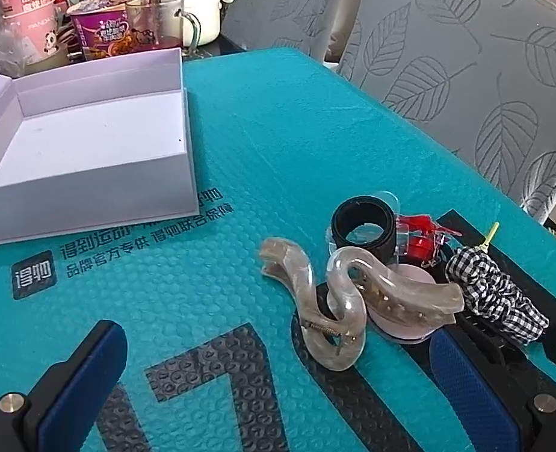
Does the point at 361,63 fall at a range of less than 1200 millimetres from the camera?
Yep
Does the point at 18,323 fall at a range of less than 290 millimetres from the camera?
Yep
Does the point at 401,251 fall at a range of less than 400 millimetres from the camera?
Yep
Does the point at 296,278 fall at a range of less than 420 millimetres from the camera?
Yep
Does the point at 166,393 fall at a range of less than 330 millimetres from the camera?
Yep
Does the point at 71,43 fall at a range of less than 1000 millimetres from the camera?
Yep
